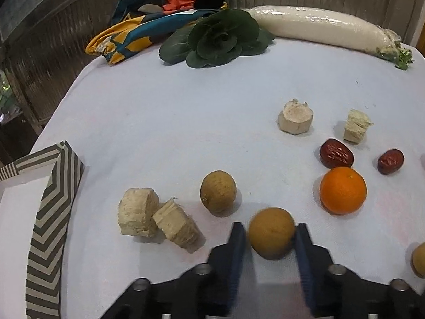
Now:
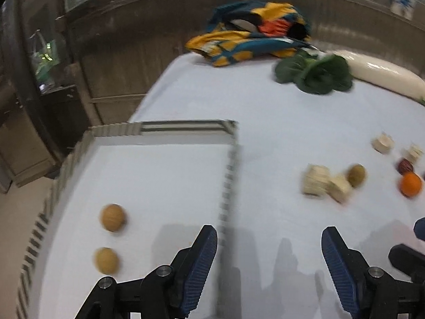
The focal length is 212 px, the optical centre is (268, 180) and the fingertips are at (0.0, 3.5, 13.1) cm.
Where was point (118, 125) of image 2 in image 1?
[7, 167]
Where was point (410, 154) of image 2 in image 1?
[347, 130]
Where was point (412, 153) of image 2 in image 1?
[350, 127]
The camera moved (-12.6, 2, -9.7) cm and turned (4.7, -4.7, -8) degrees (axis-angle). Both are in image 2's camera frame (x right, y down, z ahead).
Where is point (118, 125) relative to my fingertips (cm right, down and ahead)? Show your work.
Match in image 1: (7, 167)
Lens distortion: too large to triangulate
Estimated depth ≈ 22.9 cm
Right of the camera ≈ -20.4 cm
Down from the camera ≈ -7.4 cm
Offset = (right, down, depth) − fingertips = (-20.4, -7.4, 22.9) − (0.0, 3.5, 13.1) = (-20.4, -10.9, 9.8) cm
Between the fingers? no
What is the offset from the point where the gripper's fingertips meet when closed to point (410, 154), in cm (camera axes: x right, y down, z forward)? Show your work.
Match in image 1: (347, 130)
Lens distortion: too large to triangulate
Estimated depth ≈ 25.9 cm
Right of the camera ≈ 20.9 cm
Down from the camera ≈ -3.7 cm
Offset = (right, down, depth) − fingertips = (20.9, -3.7, 25.9) − (0.0, 3.5, 13.1) = (20.9, -7.2, 12.8) cm
Between the fingers? no
